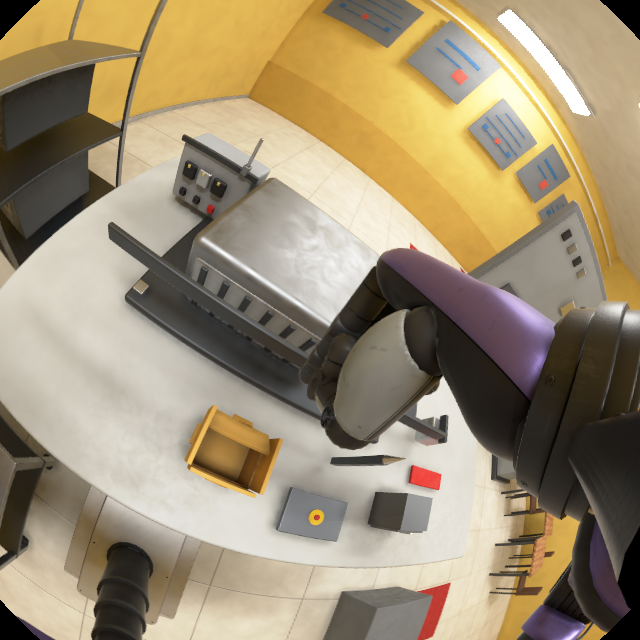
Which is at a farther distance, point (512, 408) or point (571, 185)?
point (571, 185)

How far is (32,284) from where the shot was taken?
34.8 cm

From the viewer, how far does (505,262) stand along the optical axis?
1.286 metres

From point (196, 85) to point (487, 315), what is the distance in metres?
4.250

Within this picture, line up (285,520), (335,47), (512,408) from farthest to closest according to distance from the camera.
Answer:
(335,47) → (285,520) → (512,408)

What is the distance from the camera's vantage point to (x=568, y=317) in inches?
2.53

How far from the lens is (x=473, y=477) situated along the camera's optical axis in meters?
0.948

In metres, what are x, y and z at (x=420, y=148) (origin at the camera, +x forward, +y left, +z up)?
(3.679, -1.825, 3.115)

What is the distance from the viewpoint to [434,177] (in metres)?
3.961

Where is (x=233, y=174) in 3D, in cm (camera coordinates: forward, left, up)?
(59.5, 23.6, 39.7)

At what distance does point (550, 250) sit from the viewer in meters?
1.091

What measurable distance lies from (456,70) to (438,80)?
1.290ft

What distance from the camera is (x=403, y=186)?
4.295 meters

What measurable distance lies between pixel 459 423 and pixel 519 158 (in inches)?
197.44

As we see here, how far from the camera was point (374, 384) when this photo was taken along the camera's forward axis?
0.429ft

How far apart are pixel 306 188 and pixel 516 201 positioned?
422.3cm

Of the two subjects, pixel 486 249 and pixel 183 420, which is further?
pixel 486 249

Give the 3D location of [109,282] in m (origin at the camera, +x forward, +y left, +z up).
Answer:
(0.497, 0.539, 0.096)

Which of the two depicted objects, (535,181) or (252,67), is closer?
(252,67)

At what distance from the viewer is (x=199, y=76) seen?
81.12 inches

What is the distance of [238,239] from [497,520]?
4392mm

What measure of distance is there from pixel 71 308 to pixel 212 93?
428.0 cm

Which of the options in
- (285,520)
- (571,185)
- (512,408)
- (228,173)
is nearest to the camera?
(512,408)
